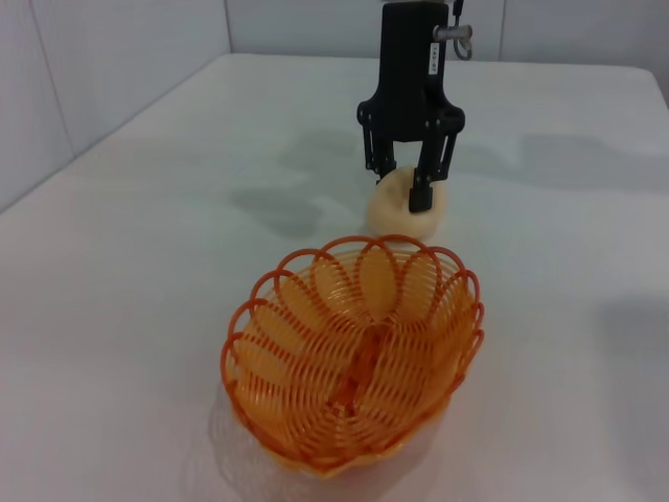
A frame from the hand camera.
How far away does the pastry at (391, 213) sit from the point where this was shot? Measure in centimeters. 47.4 centimeters.
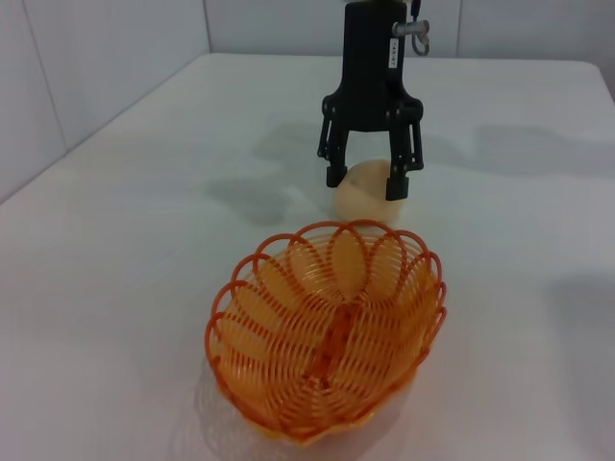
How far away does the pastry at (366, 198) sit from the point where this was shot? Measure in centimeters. 47.1 centimeters.
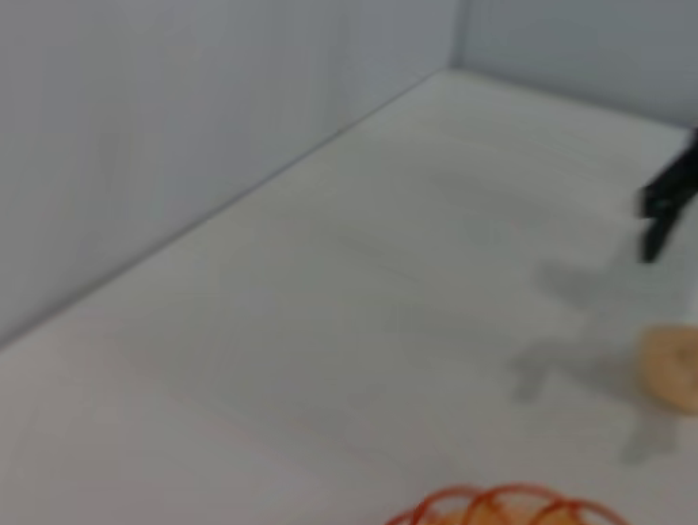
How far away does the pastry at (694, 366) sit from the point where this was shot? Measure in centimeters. 50.5 centimeters.
